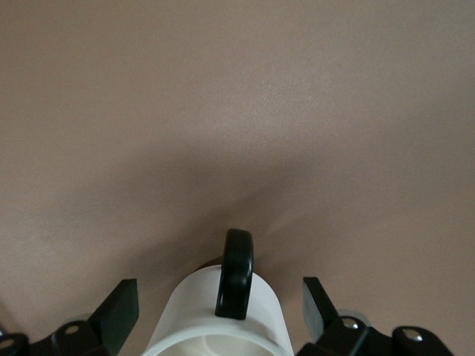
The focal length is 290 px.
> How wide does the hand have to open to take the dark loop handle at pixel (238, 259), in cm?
approx. 1.6 cm
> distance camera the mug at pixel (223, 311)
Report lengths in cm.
approx. 14.8 cm
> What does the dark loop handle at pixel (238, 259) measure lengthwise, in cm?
approx. 4.8 cm
